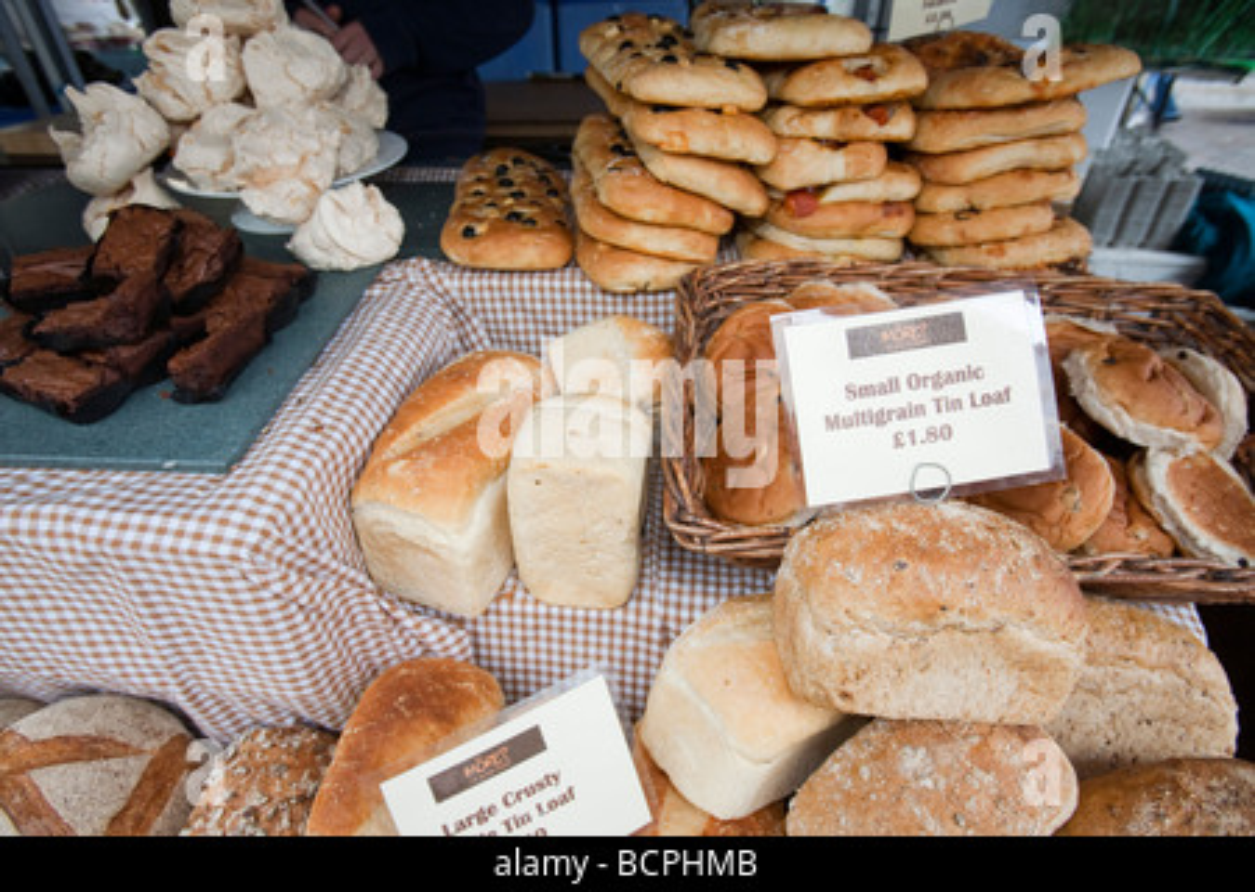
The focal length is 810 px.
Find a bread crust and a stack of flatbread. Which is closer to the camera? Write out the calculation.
Bread crust: pixel (930, 614), depth ~ 39.7 cm
Stack of flatbread: pixel (662, 154), depth ~ 66.2 cm
Comparison: 39.7 < 66.2
Closer to the camera: bread crust
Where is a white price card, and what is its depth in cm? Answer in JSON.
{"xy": [921, 400], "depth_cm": 45.2}
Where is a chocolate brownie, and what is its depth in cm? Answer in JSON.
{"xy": [107, 316], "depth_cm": 52.1}
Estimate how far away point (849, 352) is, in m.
0.45
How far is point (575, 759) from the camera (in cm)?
42.5
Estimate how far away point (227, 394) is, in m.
0.54
